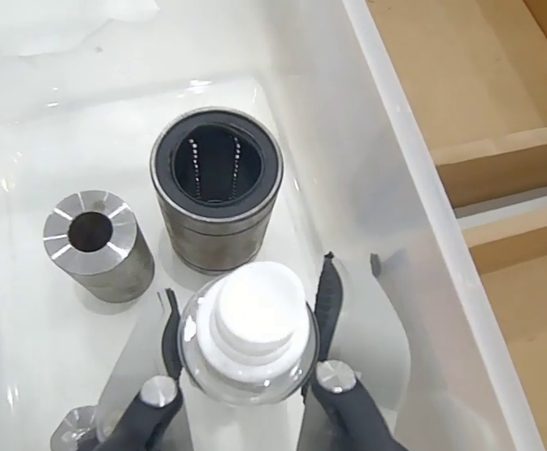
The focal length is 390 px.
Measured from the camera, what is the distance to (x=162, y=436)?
0.242ft

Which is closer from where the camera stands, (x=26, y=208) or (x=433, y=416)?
(x=433, y=416)

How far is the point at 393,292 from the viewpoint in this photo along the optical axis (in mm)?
151

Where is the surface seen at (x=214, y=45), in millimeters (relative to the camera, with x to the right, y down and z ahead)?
(-34, -101, 237)

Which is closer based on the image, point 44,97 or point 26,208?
point 26,208

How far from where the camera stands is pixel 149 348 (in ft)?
0.321

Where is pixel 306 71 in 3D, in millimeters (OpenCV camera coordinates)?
(15, -75, 204)

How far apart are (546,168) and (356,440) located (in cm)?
20.8

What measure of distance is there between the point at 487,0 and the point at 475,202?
18.1 cm

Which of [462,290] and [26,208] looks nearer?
[462,290]

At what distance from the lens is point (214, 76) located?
25.4 cm

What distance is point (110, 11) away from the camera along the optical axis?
200 mm

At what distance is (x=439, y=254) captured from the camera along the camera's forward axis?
0.123m

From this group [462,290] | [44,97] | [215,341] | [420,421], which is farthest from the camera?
[44,97]

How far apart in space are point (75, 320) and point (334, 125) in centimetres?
15.8

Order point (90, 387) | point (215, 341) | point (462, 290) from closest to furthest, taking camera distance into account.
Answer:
1. point (215, 341)
2. point (462, 290)
3. point (90, 387)

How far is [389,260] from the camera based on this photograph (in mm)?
152

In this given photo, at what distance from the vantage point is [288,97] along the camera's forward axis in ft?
0.775

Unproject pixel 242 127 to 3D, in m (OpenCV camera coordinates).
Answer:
(-0.013, -0.038, 0.163)

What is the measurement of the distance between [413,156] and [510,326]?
14.2 cm

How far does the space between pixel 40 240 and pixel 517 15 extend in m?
0.367

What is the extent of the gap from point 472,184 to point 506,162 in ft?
0.060

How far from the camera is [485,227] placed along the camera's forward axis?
6.35 inches
